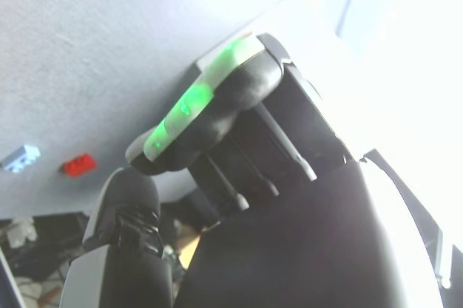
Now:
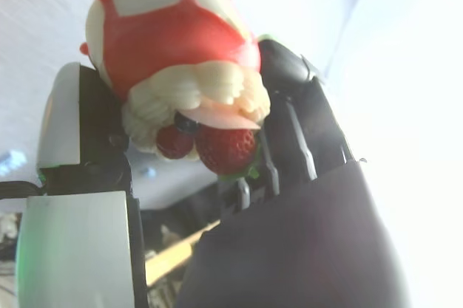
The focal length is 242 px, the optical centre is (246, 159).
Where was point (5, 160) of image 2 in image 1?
[20, 157]
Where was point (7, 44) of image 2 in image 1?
[11, 8]
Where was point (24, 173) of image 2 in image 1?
[37, 168]
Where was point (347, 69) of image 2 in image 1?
[364, 27]
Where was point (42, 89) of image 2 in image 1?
[52, 65]
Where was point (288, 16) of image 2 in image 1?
out of view
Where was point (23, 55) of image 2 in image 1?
[29, 22]
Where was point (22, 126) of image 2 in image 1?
[33, 114]
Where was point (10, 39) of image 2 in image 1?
[13, 1]
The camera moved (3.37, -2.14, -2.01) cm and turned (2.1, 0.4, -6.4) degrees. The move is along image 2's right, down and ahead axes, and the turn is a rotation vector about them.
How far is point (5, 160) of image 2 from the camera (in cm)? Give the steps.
Match in image 1: (20, 157)
Lens distortion: too large to triangulate
Estimated depth ≈ 25.9 cm
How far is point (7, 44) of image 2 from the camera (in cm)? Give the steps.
Match in image 1: (11, 8)
Lens distortion: too large to triangulate
Estimated depth ≈ 16.3 cm
